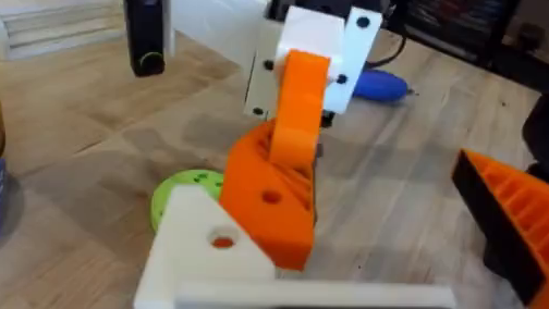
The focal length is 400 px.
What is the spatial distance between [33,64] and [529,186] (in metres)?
0.53

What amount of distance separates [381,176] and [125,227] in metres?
0.29

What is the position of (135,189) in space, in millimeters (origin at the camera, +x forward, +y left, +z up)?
(367, 128, -33)

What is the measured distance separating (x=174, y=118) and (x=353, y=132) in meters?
0.23

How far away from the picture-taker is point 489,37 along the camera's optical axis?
156.6cm

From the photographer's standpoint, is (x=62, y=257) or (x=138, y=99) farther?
(x=138, y=99)

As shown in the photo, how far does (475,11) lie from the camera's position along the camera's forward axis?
5.229ft

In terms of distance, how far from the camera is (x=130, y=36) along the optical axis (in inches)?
12.58

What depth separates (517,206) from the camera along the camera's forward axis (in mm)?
135

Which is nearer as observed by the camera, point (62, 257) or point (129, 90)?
point (62, 257)

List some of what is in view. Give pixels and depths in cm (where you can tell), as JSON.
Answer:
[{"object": "off-white holder", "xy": [212, 259], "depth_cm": 10.0}, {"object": "blue screwdriver", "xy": [379, 82], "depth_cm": 58.9}, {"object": "lime-green disc", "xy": [162, 196]}]

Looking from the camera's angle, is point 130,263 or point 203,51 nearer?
point 130,263

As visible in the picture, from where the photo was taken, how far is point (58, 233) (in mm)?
313

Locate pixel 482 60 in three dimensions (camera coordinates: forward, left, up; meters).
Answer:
(1.592, -0.836, 0.380)

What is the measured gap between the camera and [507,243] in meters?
0.13

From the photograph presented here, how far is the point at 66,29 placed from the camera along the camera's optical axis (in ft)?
1.75

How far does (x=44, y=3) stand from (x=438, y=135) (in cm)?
57.0

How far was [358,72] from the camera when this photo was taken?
0.826ft
